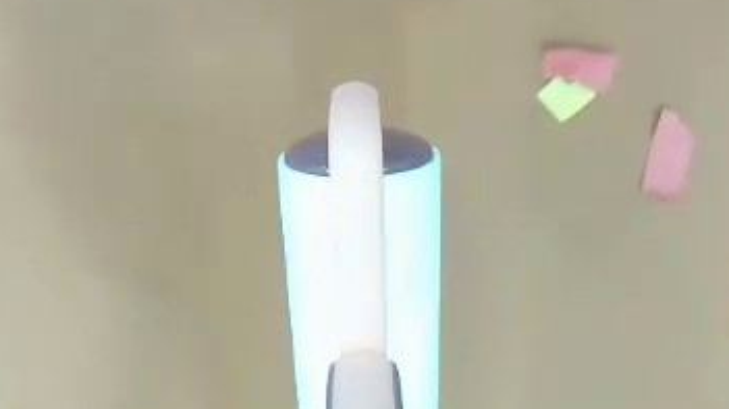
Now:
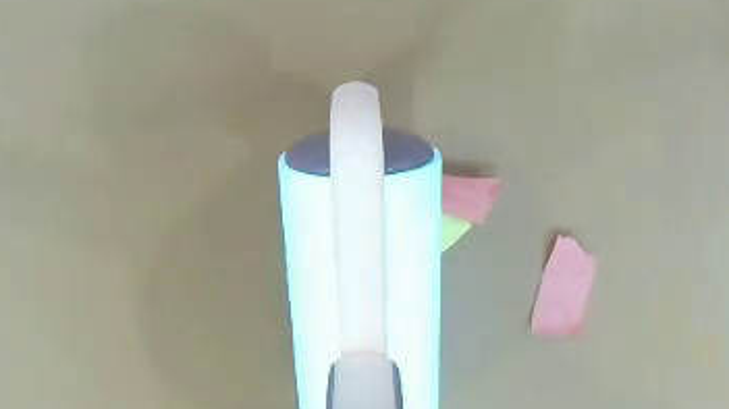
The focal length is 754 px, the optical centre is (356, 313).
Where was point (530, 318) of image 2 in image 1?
[642, 180]
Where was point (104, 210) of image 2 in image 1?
[310, 64]
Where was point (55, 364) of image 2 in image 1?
[253, 192]
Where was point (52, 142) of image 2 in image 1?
[273, 8]
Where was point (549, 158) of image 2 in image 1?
[654, 47]
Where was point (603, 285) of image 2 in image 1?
[699, 156]
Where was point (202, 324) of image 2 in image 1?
hidden
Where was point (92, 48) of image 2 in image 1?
out of view
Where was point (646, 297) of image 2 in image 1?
out of view
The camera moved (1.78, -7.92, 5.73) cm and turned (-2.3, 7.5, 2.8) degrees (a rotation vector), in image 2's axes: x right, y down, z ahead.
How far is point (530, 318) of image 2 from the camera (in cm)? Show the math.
In image 1: (642, 180)
Lens distortion: too large to triangulate
Depth by eye ≈ 26.8 cm
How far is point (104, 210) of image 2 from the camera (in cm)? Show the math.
In image 1: (310, 64)
Lens distortion: too large to triangulate
Depth by eye ≈ 23.1 cm
